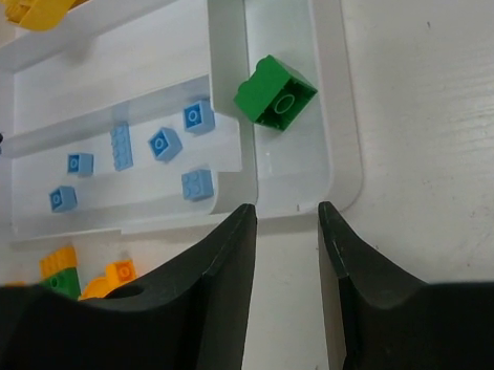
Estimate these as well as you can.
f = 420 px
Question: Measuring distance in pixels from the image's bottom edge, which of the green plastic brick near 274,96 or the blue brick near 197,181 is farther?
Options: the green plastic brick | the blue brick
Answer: the green plastic brick

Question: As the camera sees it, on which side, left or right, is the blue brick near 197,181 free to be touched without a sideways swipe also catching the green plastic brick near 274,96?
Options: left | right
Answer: left

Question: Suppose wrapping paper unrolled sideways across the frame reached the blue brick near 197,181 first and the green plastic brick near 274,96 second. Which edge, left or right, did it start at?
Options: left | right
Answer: left

